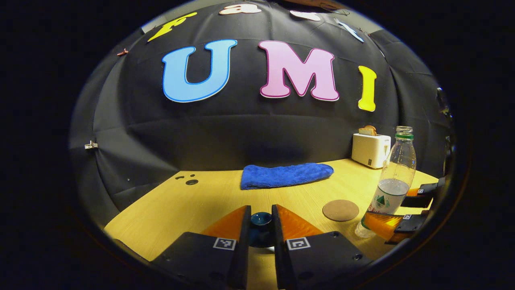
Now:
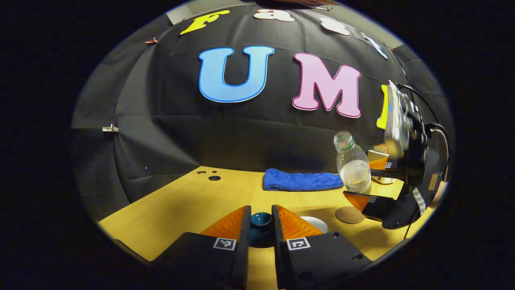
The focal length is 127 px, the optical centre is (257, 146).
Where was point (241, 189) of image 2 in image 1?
[218, 191]
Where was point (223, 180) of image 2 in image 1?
[200, 183]
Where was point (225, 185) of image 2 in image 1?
[201, 188]
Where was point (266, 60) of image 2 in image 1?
[229, 52]
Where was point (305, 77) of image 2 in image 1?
[273, 64]
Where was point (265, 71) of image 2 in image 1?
[228, 64]
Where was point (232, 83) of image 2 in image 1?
[195, 80]
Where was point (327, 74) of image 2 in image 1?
[297, 58]
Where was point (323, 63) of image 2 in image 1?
[291, 48]
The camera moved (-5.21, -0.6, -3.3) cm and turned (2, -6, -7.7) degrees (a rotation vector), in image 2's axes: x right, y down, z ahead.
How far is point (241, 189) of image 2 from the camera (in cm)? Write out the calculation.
In image 1: (218, 191)
Lens distortion: too large to triangulate
Estimated depth ≈ 41.9 cm
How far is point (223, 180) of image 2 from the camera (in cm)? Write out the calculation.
In image 1: (200, 183)
Lens distortion: too large to triangulate
Estimated depth ≈ 48.6 cm
